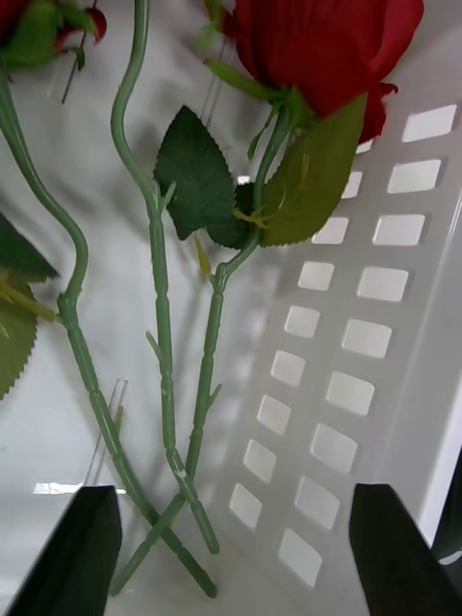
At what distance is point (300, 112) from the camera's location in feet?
0.536

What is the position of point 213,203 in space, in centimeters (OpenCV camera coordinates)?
(-0.5, -4.3, 15.4)

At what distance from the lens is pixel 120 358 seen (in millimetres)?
173

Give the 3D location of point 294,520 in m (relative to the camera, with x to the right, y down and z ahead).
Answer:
(0.031, 0.095, 0.169)

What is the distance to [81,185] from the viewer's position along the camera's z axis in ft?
0.512

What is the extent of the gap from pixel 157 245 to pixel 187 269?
22mm

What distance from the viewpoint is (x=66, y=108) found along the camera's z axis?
15.0cm

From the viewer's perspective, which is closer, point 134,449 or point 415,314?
point 415,314

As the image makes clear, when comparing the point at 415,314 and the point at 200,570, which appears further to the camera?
the point at 200,570

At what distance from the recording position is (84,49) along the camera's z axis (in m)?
0.150

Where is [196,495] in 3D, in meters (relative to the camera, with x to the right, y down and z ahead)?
(-0.016, 0.099, 0.200)

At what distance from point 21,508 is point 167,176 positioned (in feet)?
0.504

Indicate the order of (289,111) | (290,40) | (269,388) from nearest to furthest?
(290,40) → (289,111) → (269,388)

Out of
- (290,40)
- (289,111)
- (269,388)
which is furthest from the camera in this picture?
(269,388)

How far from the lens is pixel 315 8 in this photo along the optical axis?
0.132m

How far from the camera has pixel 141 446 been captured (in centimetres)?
18.3

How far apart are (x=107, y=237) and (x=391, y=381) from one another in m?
0.132

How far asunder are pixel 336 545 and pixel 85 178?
0.182 meters

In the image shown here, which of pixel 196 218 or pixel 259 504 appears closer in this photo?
pixel 196 218

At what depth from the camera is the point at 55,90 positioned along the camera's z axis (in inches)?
5.79

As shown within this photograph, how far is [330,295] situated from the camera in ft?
0.604

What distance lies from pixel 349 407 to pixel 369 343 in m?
0.029
